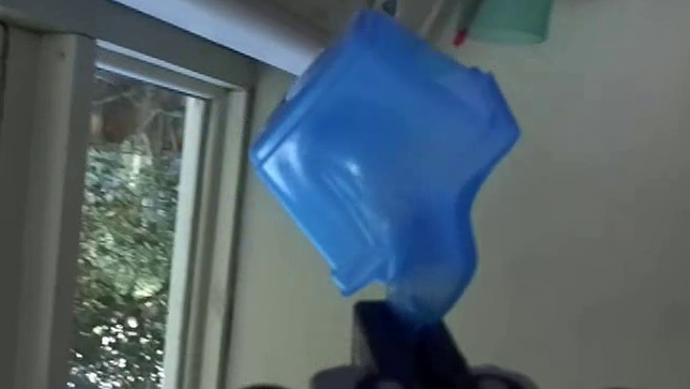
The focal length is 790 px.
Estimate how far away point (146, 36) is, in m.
0.896
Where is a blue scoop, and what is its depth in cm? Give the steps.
Pixel: (382, 146)
Edge pixels: (330, 268), (447, 58)
Apparent span = sqrt((447 - 330)^2 + (268 - 58)^2) = 240 px
Physical span ≈ 4.7 cm
Depth = focal length * physical span / apparent span = 790 * 4.7 / 240 = 15.5 cm
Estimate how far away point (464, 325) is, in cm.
104.2
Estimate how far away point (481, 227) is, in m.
1.023
